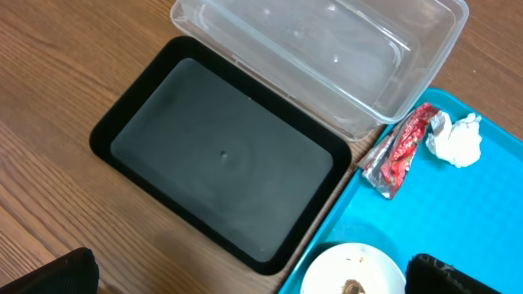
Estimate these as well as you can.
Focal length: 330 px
From the camera's perspective, should a hand pushing the red wrapper at pixel (385, 163) sideways away from the gripper start on its right or left side? Answer: left
Shifting the gripper to the camera's right: is that moving closer to the red wrapper at pixel (385, 163)? Answer: yes
